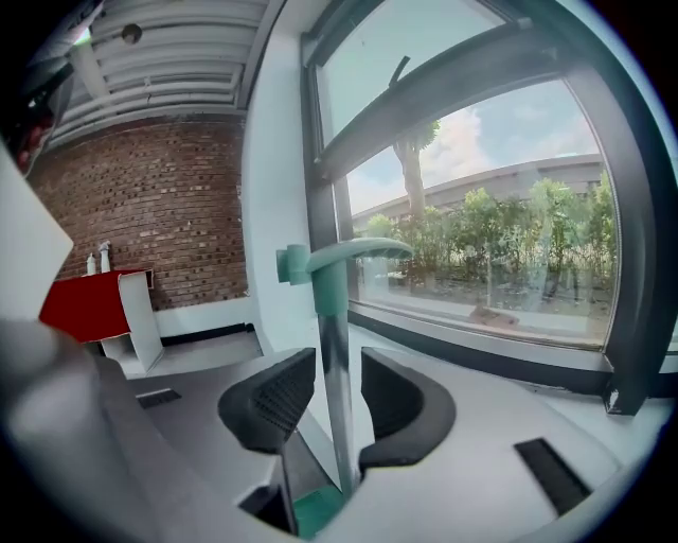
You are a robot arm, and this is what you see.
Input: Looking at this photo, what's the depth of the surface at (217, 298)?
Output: About 1335 millimetres
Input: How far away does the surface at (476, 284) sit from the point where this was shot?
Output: About 326 millimetres
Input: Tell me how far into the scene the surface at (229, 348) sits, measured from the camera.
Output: About 1135 millimetres
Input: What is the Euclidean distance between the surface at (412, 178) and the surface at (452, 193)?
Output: About 134 millimetres
